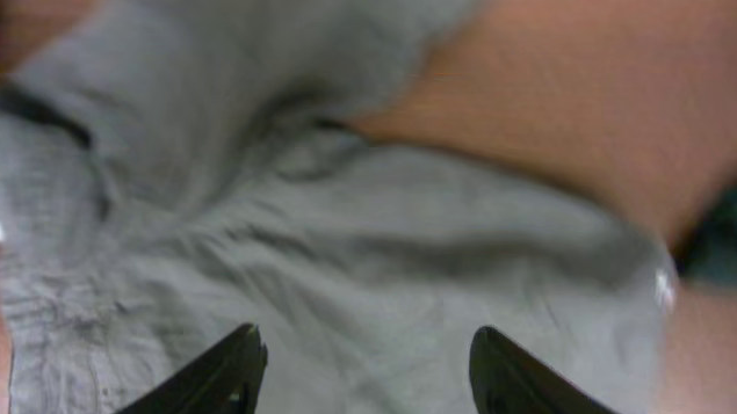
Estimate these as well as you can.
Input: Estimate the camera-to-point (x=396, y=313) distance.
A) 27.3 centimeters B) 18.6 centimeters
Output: A)
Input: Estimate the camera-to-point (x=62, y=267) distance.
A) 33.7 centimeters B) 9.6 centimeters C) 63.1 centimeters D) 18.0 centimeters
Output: A)
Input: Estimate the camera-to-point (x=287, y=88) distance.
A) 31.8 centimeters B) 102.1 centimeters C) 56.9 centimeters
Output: A)
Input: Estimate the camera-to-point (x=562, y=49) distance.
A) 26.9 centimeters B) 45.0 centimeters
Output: A)
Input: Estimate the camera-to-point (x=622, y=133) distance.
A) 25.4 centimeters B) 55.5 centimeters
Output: A)
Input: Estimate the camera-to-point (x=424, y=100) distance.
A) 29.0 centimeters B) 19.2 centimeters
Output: A)
